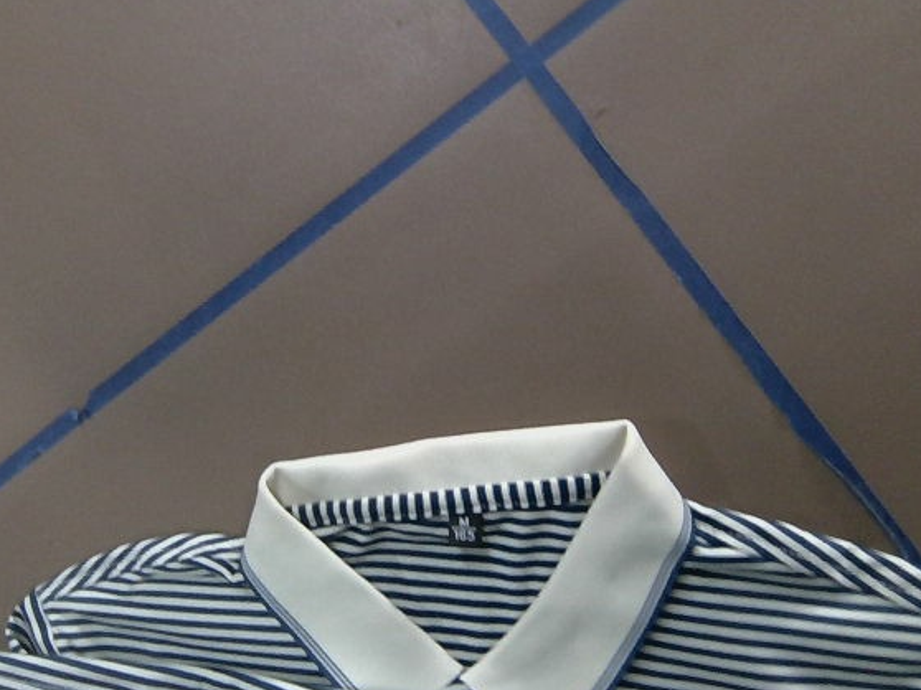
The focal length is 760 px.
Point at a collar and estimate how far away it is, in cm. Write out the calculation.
Position in the image: (566, 649)
Edges: (268, 599), (677, 561)
Apparent size = √((677 - 268)² + (599 - 561)²) = 411 px
Real size ≈ 16.9 cm
Depth = focal length · real size / apparent size = 760 · 16.9 / 411 = 31.3 cm
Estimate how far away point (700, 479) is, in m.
0.308
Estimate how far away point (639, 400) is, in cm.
31.5
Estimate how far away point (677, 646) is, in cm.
30.1
